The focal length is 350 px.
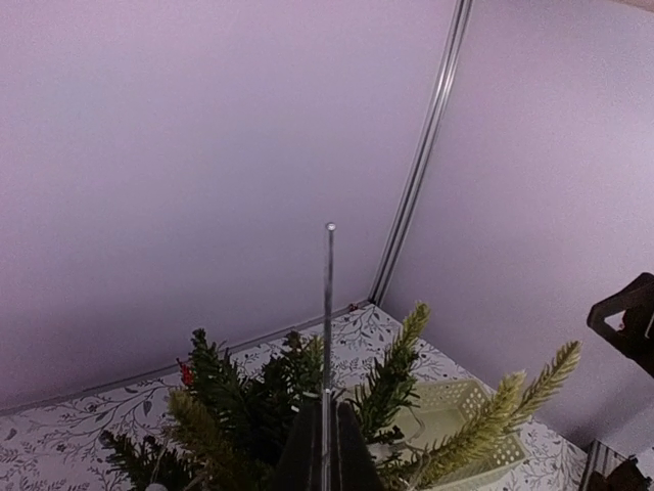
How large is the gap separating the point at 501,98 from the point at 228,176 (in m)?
0.62

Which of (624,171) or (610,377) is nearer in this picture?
(624,171)

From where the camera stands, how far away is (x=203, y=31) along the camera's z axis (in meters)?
0.38

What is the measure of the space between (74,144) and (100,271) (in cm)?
18.5

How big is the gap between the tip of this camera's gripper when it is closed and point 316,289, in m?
0.71

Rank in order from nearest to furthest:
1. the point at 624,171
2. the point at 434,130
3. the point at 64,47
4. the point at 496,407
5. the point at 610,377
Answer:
the point at 496,407, the point at 64,47, the point at 624,171, the point at 610,377, the point at 434,130

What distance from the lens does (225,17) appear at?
15.34 inches

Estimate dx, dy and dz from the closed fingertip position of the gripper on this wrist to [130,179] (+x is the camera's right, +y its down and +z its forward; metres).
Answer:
(-0.257, -0.133, 0.315)

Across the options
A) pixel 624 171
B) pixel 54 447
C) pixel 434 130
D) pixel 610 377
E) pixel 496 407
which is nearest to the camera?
pixel 496 407

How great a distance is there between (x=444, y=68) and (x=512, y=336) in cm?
66.8

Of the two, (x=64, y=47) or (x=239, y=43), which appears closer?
(x=64, y=47)

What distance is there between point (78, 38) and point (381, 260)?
0.85m

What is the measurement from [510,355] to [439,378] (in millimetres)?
196

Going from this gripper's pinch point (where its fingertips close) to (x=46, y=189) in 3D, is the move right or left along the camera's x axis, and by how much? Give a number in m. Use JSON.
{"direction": "left", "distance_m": 0.341}

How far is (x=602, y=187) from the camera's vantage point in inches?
21.59

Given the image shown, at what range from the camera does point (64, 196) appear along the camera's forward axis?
353 millimetres

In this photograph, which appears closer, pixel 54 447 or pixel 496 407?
pixel 496 407

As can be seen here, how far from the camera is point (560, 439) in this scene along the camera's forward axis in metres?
0.57

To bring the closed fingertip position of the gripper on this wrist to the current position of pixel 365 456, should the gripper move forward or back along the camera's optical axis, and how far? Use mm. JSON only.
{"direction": "back", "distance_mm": 29}

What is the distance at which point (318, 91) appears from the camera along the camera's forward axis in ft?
1.81

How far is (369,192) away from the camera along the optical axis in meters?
0.78

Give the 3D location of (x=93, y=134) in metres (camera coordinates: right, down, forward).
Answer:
(-0.282, -0.130, 0.348)

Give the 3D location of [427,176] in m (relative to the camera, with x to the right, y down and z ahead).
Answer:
(0.266, -0.165, 0.857)

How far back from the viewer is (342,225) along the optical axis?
2.499 feet

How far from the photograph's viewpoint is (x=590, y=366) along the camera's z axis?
58.6 centimetres

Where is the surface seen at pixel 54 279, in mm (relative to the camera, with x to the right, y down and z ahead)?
(-370, 53, 379)

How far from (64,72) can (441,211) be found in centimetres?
81.8
